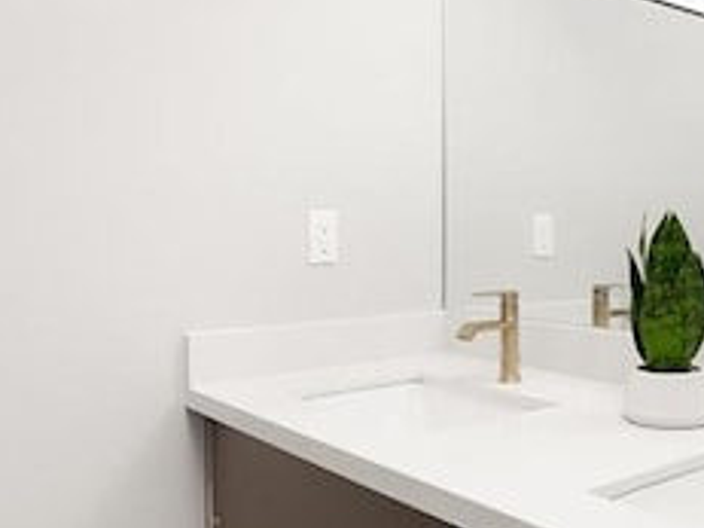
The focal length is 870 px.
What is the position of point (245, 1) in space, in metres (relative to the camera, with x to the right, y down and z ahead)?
(-0.18, -0.48, 1.65)

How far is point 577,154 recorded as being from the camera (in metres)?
1.60

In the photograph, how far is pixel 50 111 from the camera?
1.49m

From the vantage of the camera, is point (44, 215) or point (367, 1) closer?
point (44, 215)

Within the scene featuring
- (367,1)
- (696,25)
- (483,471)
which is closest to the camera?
(483,471)

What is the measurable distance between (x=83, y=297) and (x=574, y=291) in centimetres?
86

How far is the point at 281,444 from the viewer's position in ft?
4.23

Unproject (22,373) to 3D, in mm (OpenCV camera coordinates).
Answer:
(-494, 168, 1491)

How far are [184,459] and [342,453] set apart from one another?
0.59 metres

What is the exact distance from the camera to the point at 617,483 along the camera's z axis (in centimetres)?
93

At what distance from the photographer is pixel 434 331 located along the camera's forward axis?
1.90 meters

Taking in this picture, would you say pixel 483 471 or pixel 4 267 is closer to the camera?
pixel 483 471

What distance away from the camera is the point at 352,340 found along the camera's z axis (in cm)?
177

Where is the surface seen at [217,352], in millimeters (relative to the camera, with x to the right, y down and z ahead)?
(-223, 155, 1633)

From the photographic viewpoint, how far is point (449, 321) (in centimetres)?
191

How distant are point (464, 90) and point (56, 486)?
1.07 metres

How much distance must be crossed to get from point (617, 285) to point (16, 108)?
1029mm

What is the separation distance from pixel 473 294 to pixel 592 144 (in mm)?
431

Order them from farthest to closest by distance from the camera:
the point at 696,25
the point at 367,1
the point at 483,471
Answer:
the point at 367,1
the point at 696,25
the point at 483,471

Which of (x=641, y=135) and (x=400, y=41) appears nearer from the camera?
(x=641, y=135)

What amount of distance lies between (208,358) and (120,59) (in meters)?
0.53

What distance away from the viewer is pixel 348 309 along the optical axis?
70.4 inches

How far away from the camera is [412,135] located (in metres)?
1.86
